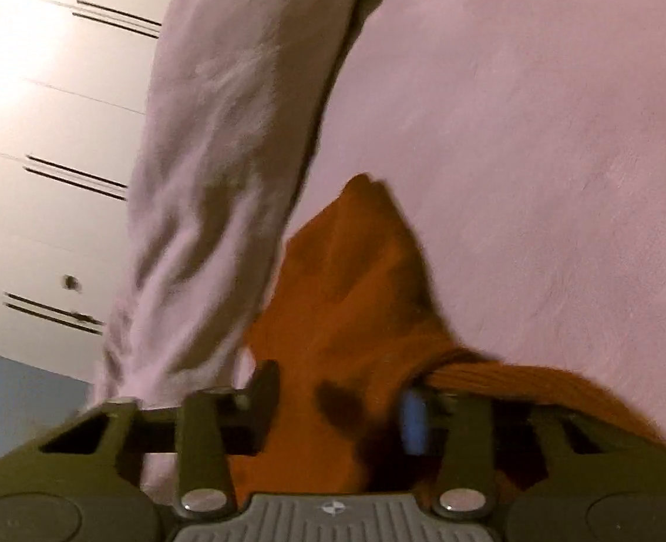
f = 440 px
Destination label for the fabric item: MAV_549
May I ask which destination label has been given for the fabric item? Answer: The destination label for the fabric item is MAV_549.
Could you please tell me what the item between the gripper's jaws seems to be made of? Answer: It seems to be made of soft fabric with a ribbed edge.
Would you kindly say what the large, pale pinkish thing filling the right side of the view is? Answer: A pale pinkish cloth surface
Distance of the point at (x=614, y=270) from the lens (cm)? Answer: Approximately 9.8 centimeters.
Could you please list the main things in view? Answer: Orange-brown fabric item, pinkish cloth, gripper, pale panels with dark lines
